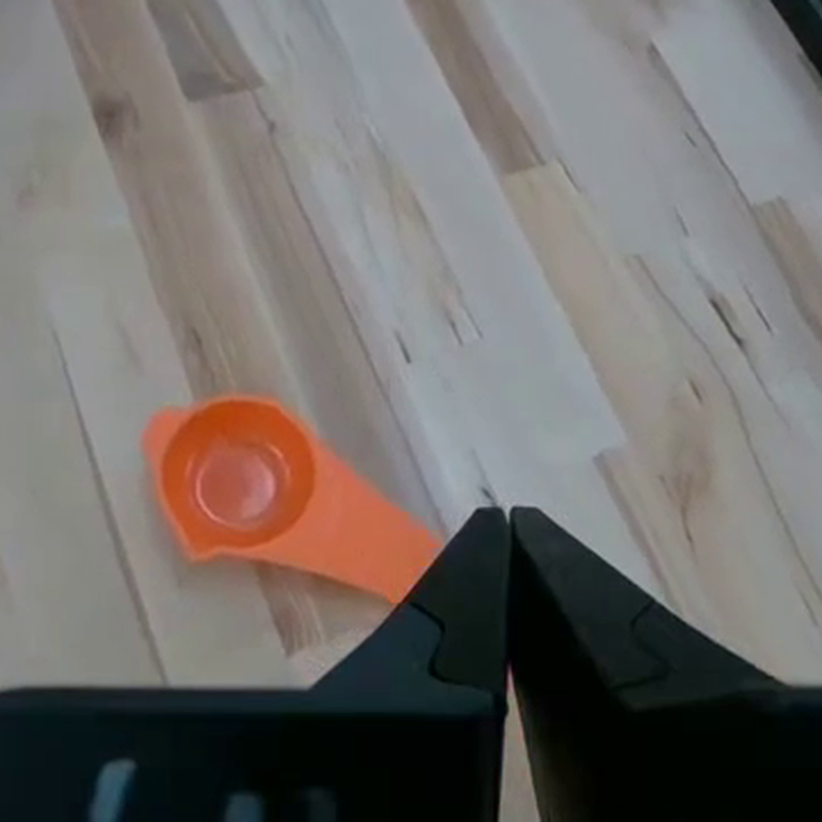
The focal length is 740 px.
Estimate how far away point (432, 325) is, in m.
0.343
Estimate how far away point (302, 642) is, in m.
0.289
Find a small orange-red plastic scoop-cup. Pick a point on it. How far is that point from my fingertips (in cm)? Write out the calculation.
Where the fingertips would meet: at (509, 541), depth: about 10.9 cm
Small orange-red plastic scoop-cup: at (268, 501), depth: about 29.6 cm
Forward = object depth - fingertip depth = 29.6 - 10.9 = 18.7 cm
Right of the fingertips: about -7.9 cm
Down from the fingertips: about 1.6 cm
Distance = sqrt(forward^2 + right^2 + down^2) = sqrt(18.7^2 + (-7.9)^2 + 1.6^2) = 20.4 cm
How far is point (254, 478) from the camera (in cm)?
29.7
